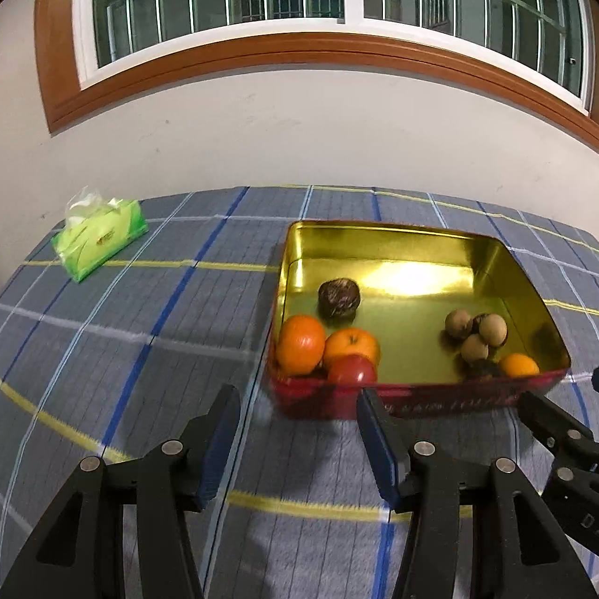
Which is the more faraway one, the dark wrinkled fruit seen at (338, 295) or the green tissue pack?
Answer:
the green tissue pack
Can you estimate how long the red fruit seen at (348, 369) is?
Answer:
2.8 centimeters
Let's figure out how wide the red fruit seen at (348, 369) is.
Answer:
1.8 centimeters
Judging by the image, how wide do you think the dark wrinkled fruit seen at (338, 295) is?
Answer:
3.6 centimeters
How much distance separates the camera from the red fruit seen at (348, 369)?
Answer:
16.5 centimeters
